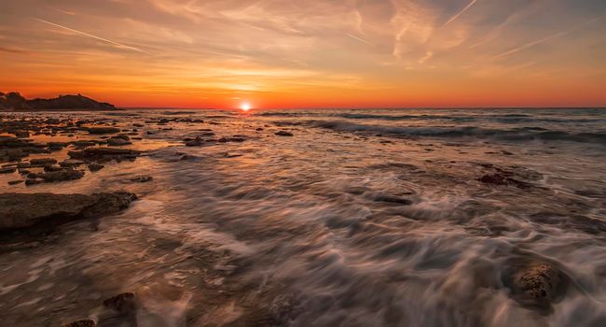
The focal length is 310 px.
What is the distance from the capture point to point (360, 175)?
31.6 ft

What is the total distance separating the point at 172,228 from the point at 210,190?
2752mm

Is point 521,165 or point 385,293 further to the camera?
point 521,165

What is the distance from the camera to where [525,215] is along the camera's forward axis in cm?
597

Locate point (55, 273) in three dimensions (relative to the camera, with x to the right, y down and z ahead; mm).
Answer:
(-3169, 1403, 4000)

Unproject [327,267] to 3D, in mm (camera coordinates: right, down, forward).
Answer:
(343, 1444, 4340)

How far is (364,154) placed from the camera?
1421cm

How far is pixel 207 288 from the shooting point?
3713 millimetres

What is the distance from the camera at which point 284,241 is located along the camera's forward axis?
5.16 metres

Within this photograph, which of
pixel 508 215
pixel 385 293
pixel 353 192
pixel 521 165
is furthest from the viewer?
pixel 521 165

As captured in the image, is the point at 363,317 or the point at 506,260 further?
the point at 506,260

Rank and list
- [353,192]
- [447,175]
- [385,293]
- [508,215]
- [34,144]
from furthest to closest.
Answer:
1. [34,144]
2. [447,175]
3. [353,192]
4. [508,215]
5. [385,293]

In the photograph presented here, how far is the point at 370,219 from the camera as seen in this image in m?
5.94

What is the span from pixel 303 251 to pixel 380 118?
46.7 metres

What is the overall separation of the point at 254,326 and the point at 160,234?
9.67 feet

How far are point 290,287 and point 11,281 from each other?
11.1 ft

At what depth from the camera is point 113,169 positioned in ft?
34.1

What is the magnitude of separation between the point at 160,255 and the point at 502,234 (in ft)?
17.4

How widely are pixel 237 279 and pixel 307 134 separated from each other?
75.9ft

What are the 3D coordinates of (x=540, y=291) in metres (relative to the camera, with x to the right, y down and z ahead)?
(2.62, 1.40, 3.45)

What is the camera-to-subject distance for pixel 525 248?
4.50m

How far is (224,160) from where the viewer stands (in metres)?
12.8

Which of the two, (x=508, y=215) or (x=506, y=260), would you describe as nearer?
(x=506, y=260)
